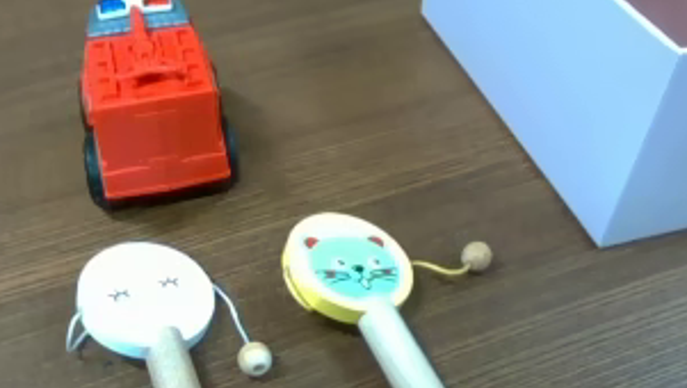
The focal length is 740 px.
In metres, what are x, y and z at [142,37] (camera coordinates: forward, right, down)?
(0.291, -0.079, -0.061)

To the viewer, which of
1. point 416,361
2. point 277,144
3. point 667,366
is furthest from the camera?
point 277,144

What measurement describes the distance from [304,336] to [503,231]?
0.322ft

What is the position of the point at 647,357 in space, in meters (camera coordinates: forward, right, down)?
(0.272, 0.109, 0.059)

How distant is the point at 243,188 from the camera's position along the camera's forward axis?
1.078 feet

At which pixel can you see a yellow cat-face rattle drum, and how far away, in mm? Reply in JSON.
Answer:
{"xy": [359, 288], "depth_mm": 269}

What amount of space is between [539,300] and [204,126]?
0.14m

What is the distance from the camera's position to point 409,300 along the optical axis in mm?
287

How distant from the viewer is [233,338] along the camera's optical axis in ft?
0.89

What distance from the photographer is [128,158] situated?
278 mm

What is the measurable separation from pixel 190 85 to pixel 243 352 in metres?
0.10

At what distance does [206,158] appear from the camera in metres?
0.29

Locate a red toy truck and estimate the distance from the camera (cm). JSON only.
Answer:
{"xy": [154, 101], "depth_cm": 26.7}

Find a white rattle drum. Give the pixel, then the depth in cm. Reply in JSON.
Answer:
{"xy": [154, 316], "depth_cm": 25.8}

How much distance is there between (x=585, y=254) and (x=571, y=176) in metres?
0.04

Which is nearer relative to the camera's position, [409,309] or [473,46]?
[409,309]

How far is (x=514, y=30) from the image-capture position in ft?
1.14

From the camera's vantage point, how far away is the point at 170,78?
0.27 m

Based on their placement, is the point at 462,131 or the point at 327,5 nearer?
the point at 462,131

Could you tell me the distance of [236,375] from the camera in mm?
259
